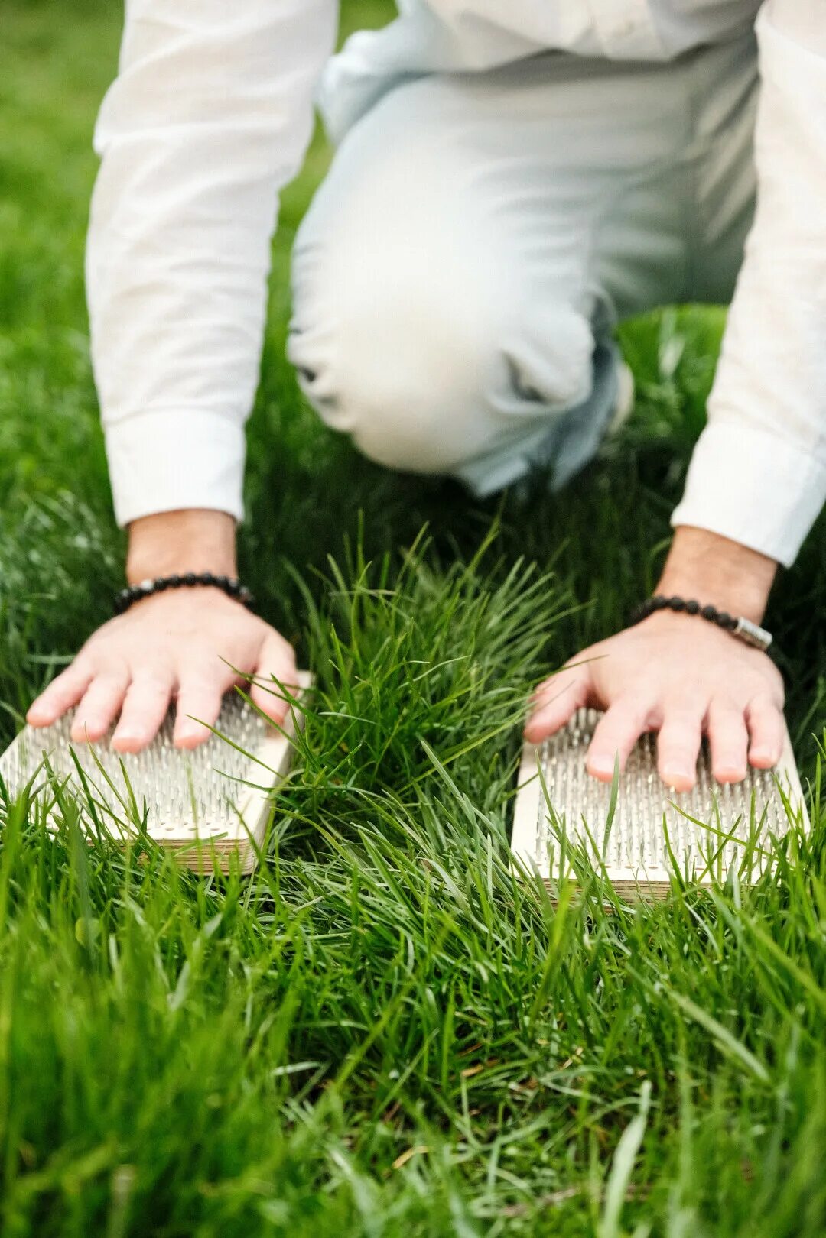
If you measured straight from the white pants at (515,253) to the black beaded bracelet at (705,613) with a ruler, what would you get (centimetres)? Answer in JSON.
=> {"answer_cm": 29.0}
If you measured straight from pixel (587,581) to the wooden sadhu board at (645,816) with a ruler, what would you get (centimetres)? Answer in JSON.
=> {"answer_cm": 25.6}
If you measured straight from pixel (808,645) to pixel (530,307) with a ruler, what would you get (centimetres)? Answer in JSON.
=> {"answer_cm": 26.2}
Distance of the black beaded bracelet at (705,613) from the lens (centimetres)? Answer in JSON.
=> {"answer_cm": 95.6}
